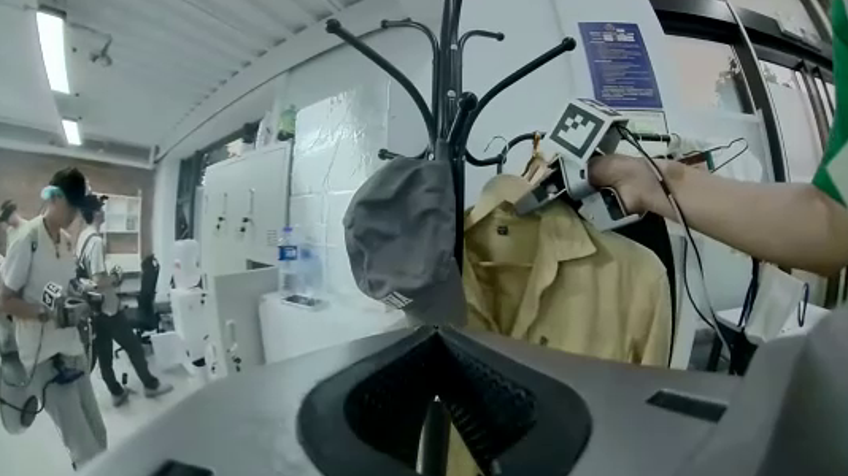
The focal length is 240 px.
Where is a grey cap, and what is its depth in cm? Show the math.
Position in the image: (402, 234)
Edge pixels: (395, 158), (405, 308)
Size in pixels = √((405 - 395)² + (308 - 158)²) = 150 px
True size ≈ 19.8 cm
Distance from the camera = focal length × true size / size in pixels = 240 × 19.8 / 150 = 31.7 cm
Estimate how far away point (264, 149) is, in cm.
88.1
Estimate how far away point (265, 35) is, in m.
1.373
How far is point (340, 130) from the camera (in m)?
0.719
